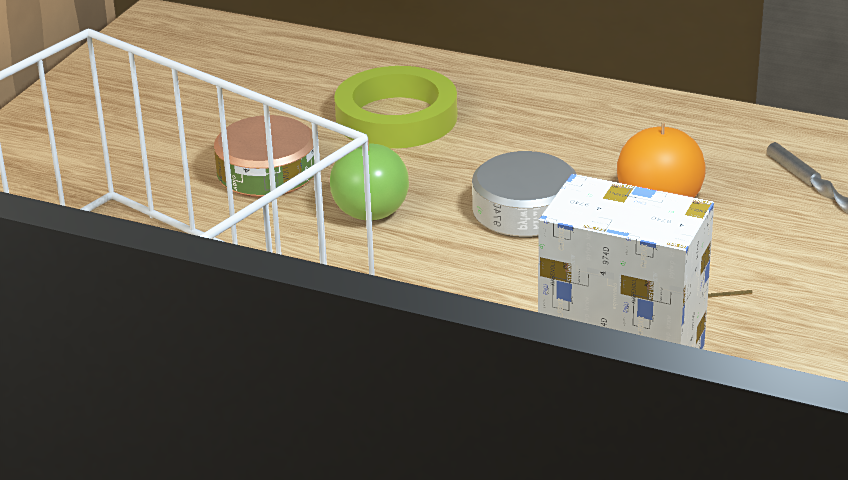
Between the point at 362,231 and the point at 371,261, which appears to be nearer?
the point at 371,261

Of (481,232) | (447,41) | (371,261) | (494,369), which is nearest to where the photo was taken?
(494,369)

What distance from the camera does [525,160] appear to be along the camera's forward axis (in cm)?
149.1

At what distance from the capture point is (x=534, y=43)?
3.397 meters

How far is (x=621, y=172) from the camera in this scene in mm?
1466

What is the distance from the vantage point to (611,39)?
11.160ft

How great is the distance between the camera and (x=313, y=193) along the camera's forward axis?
1.525 m

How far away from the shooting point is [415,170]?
1.551 m

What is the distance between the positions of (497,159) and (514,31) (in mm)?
1977

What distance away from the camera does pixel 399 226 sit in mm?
1478

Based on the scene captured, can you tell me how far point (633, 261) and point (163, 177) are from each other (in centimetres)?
52.6

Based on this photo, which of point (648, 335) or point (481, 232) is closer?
point (648, 335)

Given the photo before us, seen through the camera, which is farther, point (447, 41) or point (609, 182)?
point (447, 41)

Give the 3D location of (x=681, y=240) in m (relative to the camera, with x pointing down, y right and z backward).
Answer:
(0.000, 0.162, -1.157)

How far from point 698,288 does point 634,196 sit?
73mm

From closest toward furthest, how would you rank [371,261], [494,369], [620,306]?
[494,369] < [620,306] < [371,261]

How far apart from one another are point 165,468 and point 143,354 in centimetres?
7.0

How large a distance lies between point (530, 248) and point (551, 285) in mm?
240

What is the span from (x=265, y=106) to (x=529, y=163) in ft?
0.822

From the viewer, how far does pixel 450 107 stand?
1.594m

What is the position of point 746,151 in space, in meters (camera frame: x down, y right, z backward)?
(-0.075, 0.274, -1.562)

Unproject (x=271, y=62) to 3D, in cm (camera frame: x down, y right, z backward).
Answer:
(-16.6, -14.3, -172.5)

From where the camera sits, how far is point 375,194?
1.451m
